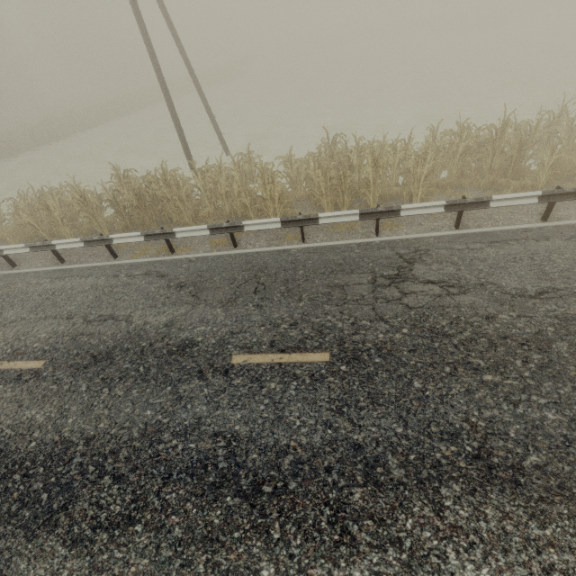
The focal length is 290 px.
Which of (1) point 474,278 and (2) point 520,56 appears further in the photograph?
(2) point 520,56

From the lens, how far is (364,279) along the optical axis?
6.34 metres

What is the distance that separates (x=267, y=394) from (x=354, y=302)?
249 cm

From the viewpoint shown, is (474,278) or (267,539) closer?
(267,539)

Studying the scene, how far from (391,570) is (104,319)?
6843mm

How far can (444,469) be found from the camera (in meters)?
3.58

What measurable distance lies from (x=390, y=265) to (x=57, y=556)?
7.15 m

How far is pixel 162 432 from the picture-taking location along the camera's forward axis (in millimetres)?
4488

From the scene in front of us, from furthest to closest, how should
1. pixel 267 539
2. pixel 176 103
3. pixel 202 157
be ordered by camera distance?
pixel 176 103
pixel 202 157
pixel 267 539

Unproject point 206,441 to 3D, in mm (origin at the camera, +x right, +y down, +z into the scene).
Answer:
(-1212, 2283, 4285)

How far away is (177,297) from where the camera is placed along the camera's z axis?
6.89 meters

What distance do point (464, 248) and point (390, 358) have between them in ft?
11.9

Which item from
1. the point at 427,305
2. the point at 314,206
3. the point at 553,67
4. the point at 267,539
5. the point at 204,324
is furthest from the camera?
the point at 553,67

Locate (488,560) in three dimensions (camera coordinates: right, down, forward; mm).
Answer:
(2076, 2823, 2986)

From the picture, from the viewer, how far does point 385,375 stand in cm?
458

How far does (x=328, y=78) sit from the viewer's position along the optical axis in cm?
3259

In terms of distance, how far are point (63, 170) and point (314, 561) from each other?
28157mm

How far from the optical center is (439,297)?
559 cm

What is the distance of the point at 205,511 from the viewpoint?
3676 mm

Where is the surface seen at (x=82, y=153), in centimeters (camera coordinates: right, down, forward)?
(-1803, -1180, 2525)

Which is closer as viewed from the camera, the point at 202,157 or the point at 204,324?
the point at 204,324

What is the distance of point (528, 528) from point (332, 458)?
2.16 m
